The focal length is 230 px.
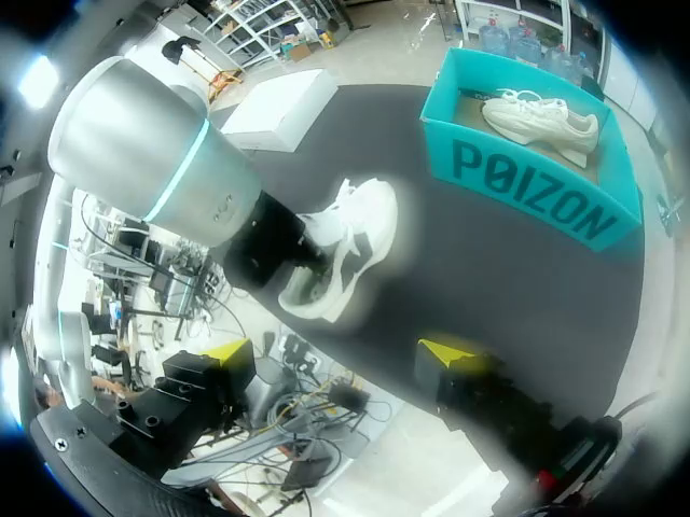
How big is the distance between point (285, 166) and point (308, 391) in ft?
3.545

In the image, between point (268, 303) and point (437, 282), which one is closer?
point (437, 282)

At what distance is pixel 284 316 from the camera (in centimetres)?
48.4

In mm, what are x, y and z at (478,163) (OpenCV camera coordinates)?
(220, -154, 284)

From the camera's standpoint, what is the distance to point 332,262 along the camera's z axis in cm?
34.6

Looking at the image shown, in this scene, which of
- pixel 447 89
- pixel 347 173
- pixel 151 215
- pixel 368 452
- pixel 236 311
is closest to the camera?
pixel 151 215

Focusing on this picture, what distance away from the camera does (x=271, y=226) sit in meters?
0.223

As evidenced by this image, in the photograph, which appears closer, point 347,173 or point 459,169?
point 459,169

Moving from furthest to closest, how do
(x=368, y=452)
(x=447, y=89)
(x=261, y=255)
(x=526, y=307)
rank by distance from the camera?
(x=368, y=452)
(x=447, y=89)
(x=526, y=307)
(x=261, y=255)

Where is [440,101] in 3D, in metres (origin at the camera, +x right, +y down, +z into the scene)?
(0.188, -0.293, 0.310)

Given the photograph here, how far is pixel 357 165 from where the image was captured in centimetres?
48.5

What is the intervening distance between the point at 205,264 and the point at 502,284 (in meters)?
2.117

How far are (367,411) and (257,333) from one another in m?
0.924

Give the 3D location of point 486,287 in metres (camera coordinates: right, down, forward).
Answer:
(0.250, 0.043, 0.322)

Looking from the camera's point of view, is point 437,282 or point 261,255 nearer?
point 261,255

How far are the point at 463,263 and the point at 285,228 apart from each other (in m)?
0.295

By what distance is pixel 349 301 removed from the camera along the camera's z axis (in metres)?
0.425

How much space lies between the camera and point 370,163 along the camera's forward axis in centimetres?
47.3

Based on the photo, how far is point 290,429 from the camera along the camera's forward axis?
0.881 m

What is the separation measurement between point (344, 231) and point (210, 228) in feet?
0.723

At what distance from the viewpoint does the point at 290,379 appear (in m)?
1.119

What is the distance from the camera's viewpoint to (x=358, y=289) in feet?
1.387

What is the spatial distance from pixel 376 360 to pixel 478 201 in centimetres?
34.6
